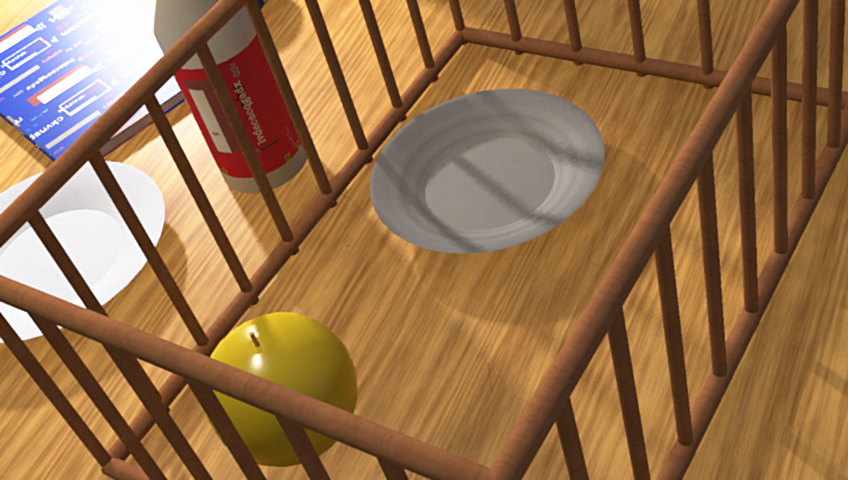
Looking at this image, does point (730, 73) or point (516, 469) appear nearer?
point (516, 469)

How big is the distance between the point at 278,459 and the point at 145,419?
0.110m

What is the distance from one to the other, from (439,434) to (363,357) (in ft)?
0.253

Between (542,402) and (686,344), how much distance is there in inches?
9.81

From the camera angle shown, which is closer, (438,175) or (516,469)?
(516,469)

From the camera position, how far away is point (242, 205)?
2.620ft

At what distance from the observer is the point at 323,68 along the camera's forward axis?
890 millimetres

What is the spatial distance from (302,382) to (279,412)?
0.507 ft

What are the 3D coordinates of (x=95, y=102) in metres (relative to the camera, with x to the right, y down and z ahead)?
(-0.263, -0.110, 0.911)

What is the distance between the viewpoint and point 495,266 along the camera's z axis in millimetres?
704

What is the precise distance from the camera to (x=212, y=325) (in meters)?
0.706

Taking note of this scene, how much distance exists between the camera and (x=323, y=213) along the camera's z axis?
76.2cm

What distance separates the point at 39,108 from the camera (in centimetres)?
92.4

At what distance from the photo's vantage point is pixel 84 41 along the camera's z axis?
3.216ft

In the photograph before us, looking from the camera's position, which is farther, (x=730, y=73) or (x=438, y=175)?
(x=438, y=175)

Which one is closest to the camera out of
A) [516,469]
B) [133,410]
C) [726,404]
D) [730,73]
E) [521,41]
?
[516,469]

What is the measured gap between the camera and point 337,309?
27.92 inches

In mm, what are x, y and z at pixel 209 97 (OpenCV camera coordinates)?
(-140, -93, 743)

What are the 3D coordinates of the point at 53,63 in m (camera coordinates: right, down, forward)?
(-0.315, -0.150, 0.967)

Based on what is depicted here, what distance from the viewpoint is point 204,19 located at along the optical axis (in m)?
0.632

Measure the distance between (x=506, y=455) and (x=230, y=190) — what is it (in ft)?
1.529

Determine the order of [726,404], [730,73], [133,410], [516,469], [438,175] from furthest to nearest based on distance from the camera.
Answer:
1. [438,175]
2. [133,410]
3. [726,404]
4. [730,73]
5. [516,469]

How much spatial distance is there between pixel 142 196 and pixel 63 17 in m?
0.294
